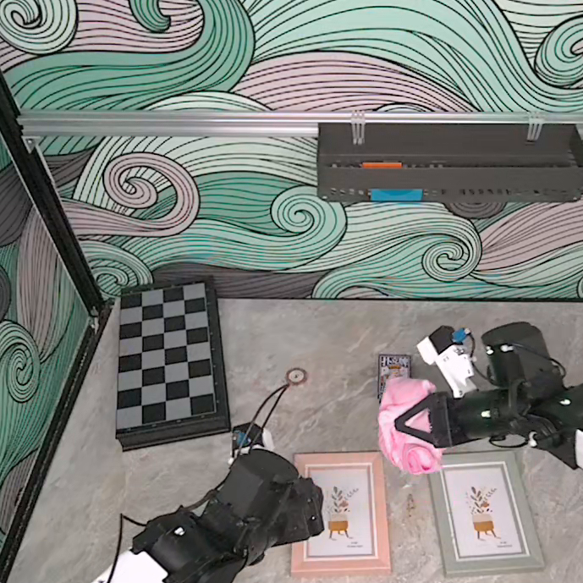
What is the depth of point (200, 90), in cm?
94.8
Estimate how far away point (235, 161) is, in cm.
104.9
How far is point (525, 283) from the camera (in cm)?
124.4
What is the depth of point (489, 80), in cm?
93.6
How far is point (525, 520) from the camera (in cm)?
92.1
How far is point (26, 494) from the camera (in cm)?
102.3
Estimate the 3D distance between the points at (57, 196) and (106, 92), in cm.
23.3
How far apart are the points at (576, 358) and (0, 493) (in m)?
1.008
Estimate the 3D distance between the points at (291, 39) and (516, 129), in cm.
36.5
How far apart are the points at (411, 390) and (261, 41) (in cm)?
55.1
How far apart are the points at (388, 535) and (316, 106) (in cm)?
67.0
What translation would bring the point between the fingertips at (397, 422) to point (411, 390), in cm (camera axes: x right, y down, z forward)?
1.7, -4.4, -2.3
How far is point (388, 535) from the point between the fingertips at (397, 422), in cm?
19.6
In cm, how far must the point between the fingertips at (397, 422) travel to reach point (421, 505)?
20.4
